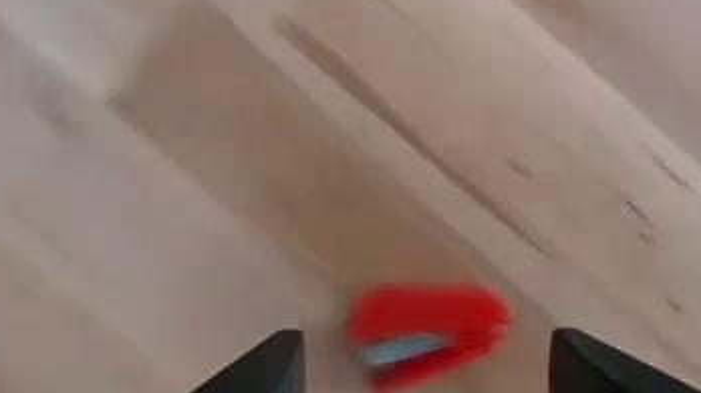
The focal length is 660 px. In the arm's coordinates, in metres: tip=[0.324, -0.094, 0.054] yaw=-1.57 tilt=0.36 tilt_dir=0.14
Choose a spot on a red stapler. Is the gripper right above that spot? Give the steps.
Red stapler: at (426, 333)
Where the gripper would land: (429, 318)
Error right in the image ≈ -0.001 m
Error up in the image ≈ -0.004 m
Image right, in the arm's axes = (cos(yaw), sin(yaw)) = (cos(-1.57), sin(-1.57)) = (0.001, -1.000)
Image up, in the arm's axes = (-sin(yaw), cos(yaw)) = (1.000, 0.001)
Move = error right × image right + error up × image up = -0.001 × (0.001, -1.000) + (-0.004) × (1.000, 0.001) = (-0.004, 0.001) m
Target = tip + move = (0.324, -0.094) + (-0.004, 0.001) = (0.320, -0.093) m
Distance to move = √((-0.004)² + 0.001²) = 0.004 m
Lined up (within 0.02 m)? 0.004 < 0.02, so yes
